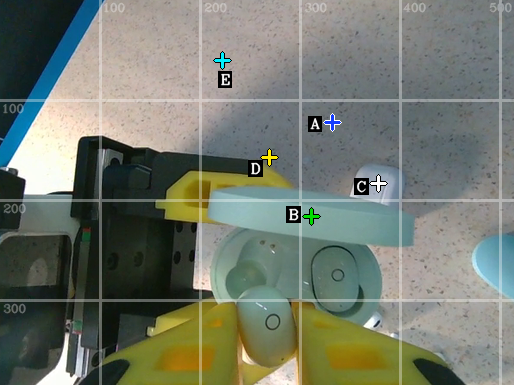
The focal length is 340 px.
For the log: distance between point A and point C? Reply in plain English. The actual distance between point A and point C is close to 9.1cm.
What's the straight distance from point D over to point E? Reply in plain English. The distance from point D to point E is 15.3cm.
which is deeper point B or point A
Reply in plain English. Between point A and point B, the one that lies farther from the camera is point A.
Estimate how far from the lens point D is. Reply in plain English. In camera coordinates, point D has a depth of 37.6cm.
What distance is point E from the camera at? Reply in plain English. The camera is separated from point E by 43.4cm.
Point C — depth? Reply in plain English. The depth at point C is 30.2cm.
